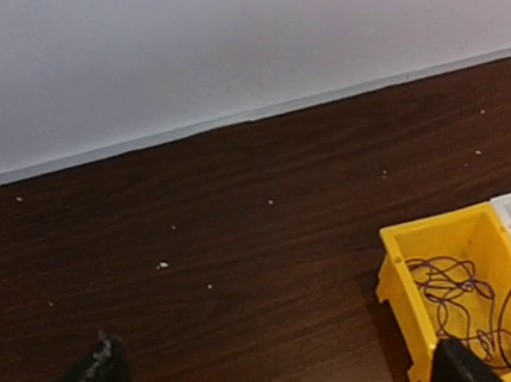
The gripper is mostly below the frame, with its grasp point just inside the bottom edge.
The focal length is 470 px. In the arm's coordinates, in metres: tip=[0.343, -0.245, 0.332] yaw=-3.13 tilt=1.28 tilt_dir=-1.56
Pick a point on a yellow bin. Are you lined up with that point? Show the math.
Yellow bin: pixel (473, 234)
Where the gripper would land if lowered vertically: below the image
Offset right in the image ≈ 0.193 m
Offset up in the image ≈ 0.222 m
Image right, in the arm's axes = (cos(yaw), sin(yaw)) = (cos(-3.13), sin(-3.13)) = (-1.000, -0.012)
Image up, in the arm's axes = (-sin(yaw), cos(yaw)) = (0.012, -1.000)
Move = offset right · image right + offset up · image up = 0.193 · (-1.000, -0.012) + 0.222 · (0.012, -1.000) = (-0.190, -0.224) m
New position = tip + move = (0.343, -0.245) + (-0.190, -0.224) = (0.153, -0.469) m
Distance to move = √((-0.190)² + (-0.224)²) = 0.294 m
Lined up (within 0.02 m)? 0.294 ≥ 0.02, so no
